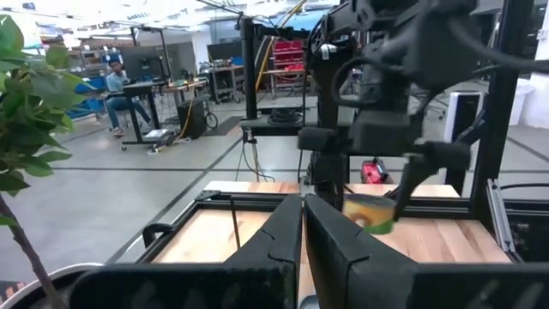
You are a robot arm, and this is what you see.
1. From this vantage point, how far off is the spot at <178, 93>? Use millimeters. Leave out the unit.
5025
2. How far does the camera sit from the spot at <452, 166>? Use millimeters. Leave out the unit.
295
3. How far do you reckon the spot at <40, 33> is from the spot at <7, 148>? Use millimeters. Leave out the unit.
6412
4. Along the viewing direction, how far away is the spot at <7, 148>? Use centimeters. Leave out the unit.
25.2
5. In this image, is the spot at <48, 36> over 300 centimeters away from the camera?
yes
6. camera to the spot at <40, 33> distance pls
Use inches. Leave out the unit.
190.8
